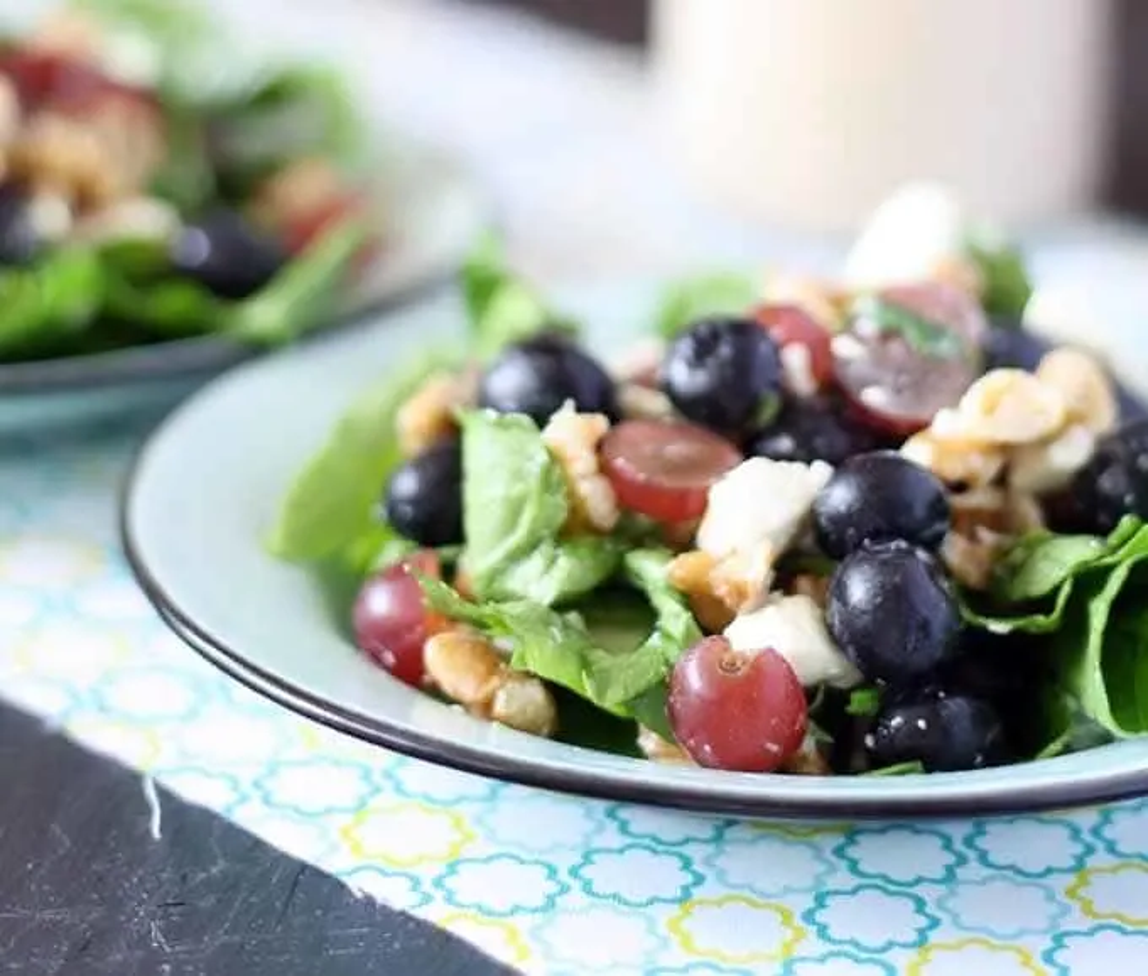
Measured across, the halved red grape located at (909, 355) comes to 0.02 metres.
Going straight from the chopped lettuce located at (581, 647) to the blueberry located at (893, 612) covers 0.04 metres.
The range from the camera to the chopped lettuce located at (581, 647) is 0.42 metres.
